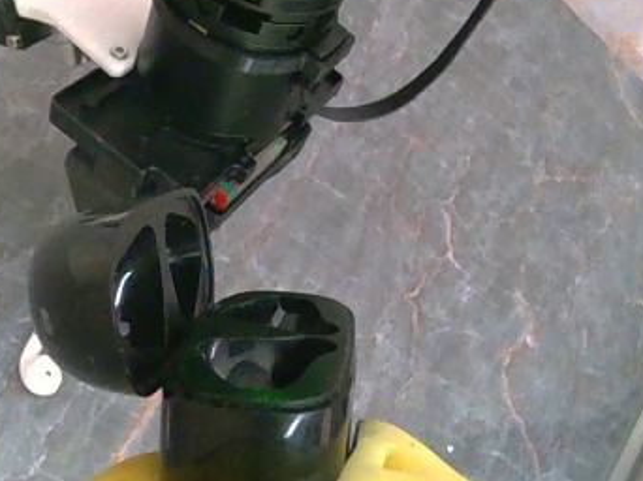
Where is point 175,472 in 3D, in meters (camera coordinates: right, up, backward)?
(-0.015, -0.024, -0.076)

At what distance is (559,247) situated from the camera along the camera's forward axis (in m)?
0.501

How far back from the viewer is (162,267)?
0.287 feet

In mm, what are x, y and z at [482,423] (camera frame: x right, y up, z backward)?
(82, -95, -399)

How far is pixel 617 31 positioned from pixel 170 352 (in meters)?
0.727

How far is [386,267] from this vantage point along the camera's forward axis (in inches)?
16.40

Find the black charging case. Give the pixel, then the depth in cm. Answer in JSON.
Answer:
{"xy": [258, 410], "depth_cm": 7.2}

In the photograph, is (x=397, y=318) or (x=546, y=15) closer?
(x=397, y=318)

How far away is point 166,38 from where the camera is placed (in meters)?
0.221

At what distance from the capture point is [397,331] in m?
0.399

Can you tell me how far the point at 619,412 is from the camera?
45.6 cm

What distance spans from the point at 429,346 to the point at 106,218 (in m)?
0.340

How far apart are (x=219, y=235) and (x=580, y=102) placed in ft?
1.183

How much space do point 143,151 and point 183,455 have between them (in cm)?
17.2

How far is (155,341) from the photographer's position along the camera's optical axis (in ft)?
0.269

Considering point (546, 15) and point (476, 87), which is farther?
point (546, 15)

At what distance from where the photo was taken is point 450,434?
0.385m
